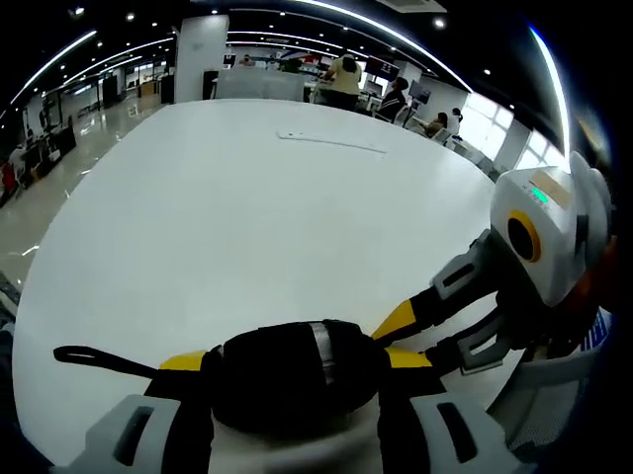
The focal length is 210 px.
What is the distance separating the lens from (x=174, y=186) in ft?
0.80

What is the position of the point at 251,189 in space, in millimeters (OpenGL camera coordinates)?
(-71, 81, -259)

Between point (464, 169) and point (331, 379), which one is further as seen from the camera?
point (464, 169)

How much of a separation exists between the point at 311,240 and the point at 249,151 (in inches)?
8.96

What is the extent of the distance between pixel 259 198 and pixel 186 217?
92mm

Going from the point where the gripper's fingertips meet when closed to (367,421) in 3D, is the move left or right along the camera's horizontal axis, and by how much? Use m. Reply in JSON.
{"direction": "right", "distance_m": 0.042}

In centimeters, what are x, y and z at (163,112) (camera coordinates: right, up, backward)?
(-55.9, 54.9, -54.3)

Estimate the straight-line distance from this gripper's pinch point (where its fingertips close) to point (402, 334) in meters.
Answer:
0.07

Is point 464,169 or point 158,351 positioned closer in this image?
point 158,351

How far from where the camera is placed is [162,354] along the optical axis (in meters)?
0.12

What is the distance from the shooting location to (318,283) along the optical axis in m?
0.18

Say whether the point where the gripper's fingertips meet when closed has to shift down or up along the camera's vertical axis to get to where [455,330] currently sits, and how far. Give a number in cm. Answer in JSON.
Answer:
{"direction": "down", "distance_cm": 2.6}

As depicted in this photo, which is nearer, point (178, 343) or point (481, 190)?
point (178, 343)

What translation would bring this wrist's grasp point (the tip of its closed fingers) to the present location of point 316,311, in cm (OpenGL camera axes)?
(0.6, 0.9, -5.2)

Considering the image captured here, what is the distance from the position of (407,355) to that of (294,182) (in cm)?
25.7

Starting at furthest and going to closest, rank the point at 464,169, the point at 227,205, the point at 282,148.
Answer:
the point at 464,169 > the point at 282,148 > the point at 227,205

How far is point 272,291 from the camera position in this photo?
17.3 centimetres

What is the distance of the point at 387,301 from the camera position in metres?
0.18

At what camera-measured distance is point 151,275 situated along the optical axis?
158mm

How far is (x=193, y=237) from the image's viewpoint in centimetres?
19.4

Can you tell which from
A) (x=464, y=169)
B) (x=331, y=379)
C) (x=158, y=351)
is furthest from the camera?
(x=464, y=169)

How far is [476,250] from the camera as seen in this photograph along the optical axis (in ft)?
0.41

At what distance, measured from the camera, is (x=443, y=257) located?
0.24m

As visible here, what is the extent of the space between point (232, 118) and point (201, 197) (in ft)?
1.25

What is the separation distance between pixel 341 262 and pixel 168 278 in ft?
0.55

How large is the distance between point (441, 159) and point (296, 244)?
2.345ft

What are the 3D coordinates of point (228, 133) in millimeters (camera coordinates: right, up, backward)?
(-168, 258, -385)
